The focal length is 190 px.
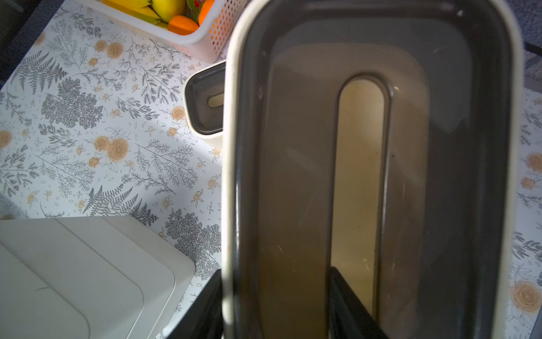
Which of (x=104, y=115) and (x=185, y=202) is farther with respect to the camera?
(x=104, y=115)

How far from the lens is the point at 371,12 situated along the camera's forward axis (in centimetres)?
7.2

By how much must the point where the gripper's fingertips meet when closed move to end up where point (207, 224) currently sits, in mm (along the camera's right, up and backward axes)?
(-122, -40, -252)

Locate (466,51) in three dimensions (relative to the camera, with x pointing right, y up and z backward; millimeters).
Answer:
(73, 43, -72)

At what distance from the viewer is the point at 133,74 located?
16.33 inches

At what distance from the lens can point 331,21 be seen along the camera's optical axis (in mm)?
75

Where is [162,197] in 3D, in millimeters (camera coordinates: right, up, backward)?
(-213, -48, -363)

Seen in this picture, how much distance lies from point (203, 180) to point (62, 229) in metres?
0.187

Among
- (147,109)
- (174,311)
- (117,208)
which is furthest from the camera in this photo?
(147,109)

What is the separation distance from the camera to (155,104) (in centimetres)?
39.8

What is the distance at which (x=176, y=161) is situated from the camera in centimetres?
37.3

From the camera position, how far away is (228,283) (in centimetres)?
7.7

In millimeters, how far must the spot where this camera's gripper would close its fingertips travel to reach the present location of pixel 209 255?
283

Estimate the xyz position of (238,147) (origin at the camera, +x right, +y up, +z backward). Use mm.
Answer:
(-14, 9, -75)

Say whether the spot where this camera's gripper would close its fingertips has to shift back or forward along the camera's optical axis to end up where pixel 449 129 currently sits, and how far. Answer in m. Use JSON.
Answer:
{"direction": "back", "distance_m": 0.017}

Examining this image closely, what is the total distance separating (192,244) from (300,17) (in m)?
0.361

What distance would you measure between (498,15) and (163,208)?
0.429m

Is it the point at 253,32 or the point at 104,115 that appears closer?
the point at 253,32

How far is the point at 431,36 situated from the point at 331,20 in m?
0.039

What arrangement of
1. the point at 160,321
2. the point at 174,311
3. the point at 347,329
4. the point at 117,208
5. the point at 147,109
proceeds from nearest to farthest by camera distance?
the point at 347,329 < the point at 160,321 < the point at 174,311 < the point at 117,208 < the point at 147,109

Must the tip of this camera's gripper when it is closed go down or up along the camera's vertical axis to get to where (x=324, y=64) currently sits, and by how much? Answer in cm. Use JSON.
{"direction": "up", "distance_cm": 9.2}

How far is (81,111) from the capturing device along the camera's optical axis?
414mm

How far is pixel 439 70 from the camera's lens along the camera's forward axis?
0.076 meters

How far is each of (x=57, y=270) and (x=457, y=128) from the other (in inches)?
12.50

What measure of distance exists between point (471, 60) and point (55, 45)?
744 mm

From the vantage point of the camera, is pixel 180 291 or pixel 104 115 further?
pixel 104 115

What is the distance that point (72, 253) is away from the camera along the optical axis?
206mm
